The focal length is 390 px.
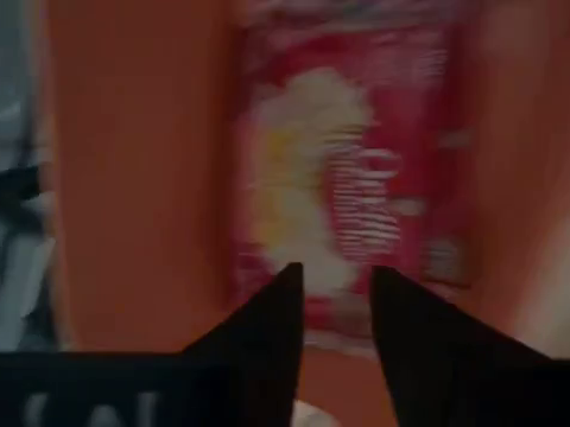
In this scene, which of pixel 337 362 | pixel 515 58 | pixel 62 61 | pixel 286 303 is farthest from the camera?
pixel 337 362

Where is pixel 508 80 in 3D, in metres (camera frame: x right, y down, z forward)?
(0.104, -0.062, 0.172)

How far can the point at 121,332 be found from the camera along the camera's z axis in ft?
0.631

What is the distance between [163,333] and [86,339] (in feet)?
0.147

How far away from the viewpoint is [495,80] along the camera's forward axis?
173 mm

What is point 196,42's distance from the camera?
7.70 inches

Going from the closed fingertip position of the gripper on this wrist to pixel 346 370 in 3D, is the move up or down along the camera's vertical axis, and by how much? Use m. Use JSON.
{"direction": "down", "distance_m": 0.063}

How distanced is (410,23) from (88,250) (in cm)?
17.6

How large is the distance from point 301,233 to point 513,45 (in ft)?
0.444

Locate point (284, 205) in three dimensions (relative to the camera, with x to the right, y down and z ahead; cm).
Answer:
(0.0, -0.4, 21.2)

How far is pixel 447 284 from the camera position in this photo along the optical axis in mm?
208

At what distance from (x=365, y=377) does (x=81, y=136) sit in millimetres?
172

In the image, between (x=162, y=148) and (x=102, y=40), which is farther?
(x=162, y=148)

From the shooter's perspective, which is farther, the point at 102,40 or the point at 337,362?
the point at 337,362

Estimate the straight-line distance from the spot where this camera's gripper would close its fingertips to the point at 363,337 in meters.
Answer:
0.105

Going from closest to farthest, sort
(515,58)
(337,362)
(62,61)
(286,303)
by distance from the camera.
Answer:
(286,303)
(62,61)
(515,58)
(337,362)

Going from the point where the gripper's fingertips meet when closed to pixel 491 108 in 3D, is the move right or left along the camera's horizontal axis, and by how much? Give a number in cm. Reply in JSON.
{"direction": "right", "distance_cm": 8.1}

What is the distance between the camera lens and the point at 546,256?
187 mm

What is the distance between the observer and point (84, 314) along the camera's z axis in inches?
6.84

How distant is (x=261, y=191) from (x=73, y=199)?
94mm

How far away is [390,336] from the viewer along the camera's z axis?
3.37 inches

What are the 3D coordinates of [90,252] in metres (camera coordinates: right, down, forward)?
(-0.084, 0.017, 0.171)

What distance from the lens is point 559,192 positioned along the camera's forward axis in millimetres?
177

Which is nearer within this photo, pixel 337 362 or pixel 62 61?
pixel 62 61

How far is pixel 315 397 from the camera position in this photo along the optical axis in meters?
0.193

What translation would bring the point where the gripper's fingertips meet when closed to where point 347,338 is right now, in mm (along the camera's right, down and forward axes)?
(17, 47, 96)

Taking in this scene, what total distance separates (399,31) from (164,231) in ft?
0.508
